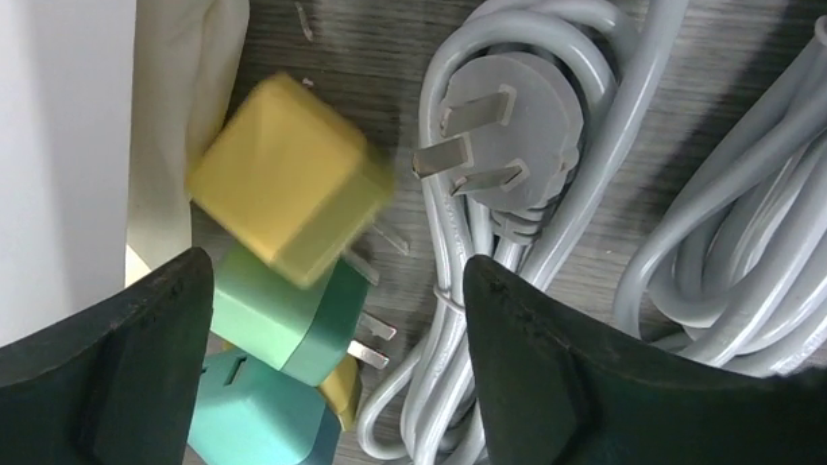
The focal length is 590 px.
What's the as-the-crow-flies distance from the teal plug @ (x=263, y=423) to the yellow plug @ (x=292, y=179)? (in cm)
They're about 8.1 centimetres apart.
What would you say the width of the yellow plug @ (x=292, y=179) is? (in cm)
It's about 4.5 centimetres across.
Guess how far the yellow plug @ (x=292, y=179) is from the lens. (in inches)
Roughly 6.0 inches from the viewpoint.
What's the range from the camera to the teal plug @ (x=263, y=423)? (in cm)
Approximately 18.0 centimetres.
